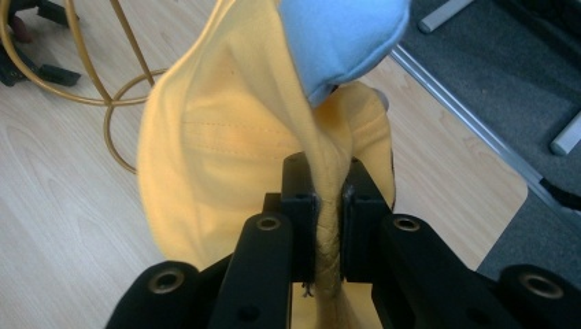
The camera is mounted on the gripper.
What's the z-distance of the point at 333,280 from the camera?

approx. 8.6 cm

Find the distance between the point at 507,241 and the camera.

approx. 105.2 cm

How far into the scene is the point at 50,247, counting from the camera?

approx. 32.3 cm

what is distance of the point at 435,52 to the camera

approx. 127.1 cm

The point at 548,44 is less than 90 cm from camera, true?

no

